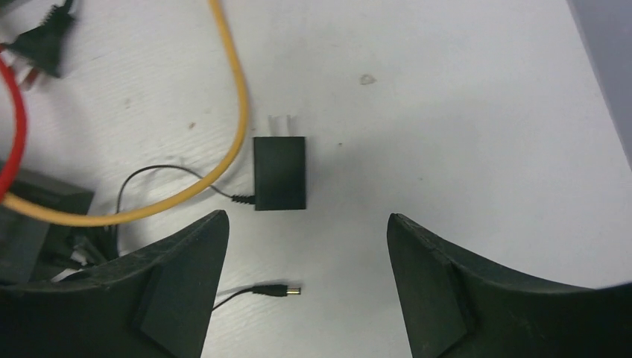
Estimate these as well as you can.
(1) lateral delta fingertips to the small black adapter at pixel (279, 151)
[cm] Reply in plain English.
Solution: Compared with the fingertips, the small black adapter at pixel (279, 151) sits off to the side by 1.9 centimetres left.
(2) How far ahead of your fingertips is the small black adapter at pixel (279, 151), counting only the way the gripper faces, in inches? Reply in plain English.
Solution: In the gripper's forward direction, the gap from the tips to the small black adapter at pixel (279, 151) measures 2.6 inches.
